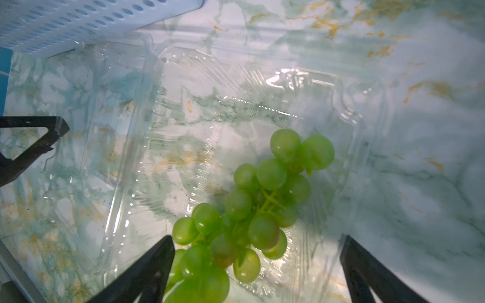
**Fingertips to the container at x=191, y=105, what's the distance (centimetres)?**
12.8

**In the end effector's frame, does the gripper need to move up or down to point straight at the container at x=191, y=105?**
up

